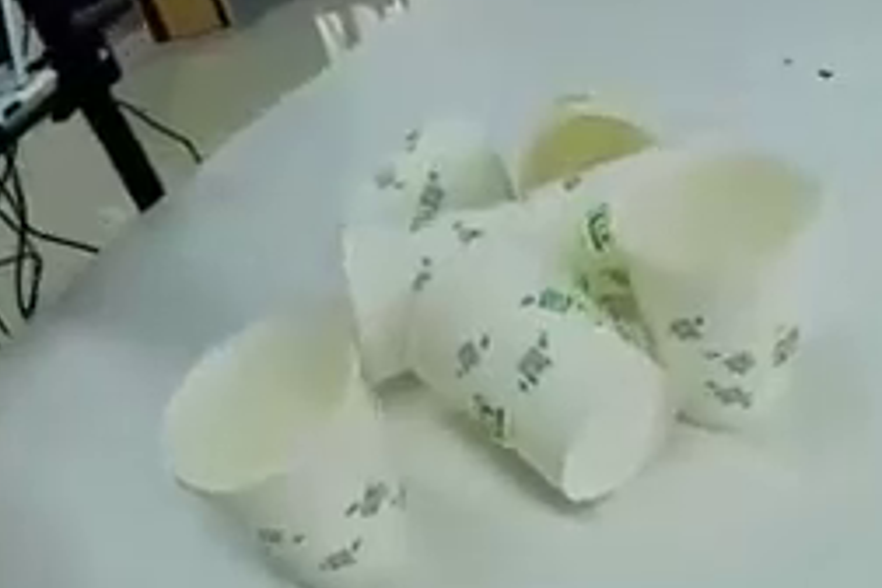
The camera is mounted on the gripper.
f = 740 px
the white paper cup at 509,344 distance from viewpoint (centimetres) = 24.9
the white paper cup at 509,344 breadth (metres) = 0.058
